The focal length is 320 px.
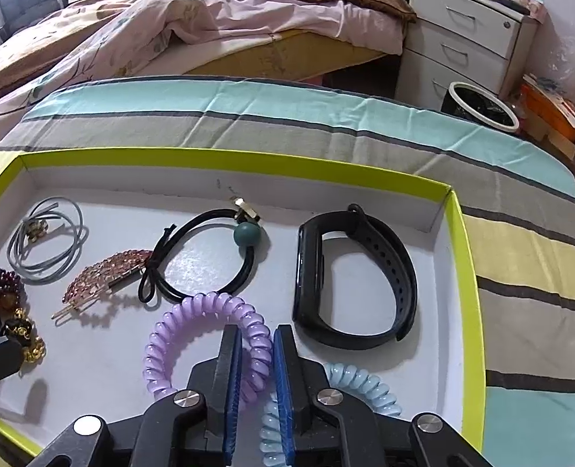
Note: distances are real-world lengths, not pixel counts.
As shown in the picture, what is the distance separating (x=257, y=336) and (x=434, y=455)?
84mm

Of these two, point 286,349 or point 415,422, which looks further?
point 286,349

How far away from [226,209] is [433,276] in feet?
0.363

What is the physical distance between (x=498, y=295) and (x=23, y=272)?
268mm

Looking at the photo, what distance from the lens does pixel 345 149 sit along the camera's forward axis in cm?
20.7

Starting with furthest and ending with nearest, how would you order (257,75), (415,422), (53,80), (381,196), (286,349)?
(257,75) > (53,80) > (381,196) > (286,349) > (415,422)

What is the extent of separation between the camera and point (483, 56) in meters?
0.779

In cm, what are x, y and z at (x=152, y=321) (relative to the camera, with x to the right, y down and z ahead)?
(-5.9, 3.9, 13.0)

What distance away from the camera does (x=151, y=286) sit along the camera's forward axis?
13.7cm

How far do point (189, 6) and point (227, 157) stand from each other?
622 mm

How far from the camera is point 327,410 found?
2.81 inches

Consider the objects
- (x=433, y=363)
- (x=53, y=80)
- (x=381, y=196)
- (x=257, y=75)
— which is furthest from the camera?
(x=257, y=75)

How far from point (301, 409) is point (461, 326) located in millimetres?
78

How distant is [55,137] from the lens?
0.755ft

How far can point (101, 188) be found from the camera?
17.8 centimetres

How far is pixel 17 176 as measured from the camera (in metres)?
0.168

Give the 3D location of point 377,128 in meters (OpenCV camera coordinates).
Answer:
(0.067, -0.077, 0.222)

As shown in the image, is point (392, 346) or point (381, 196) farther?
point (381, 196)

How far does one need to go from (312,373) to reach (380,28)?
1.080 meters

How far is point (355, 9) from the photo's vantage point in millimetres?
792

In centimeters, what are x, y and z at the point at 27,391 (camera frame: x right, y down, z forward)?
(-12.2, 7.4, 10.2)

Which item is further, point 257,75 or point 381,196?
point 257,75

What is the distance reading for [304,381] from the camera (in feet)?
0.280
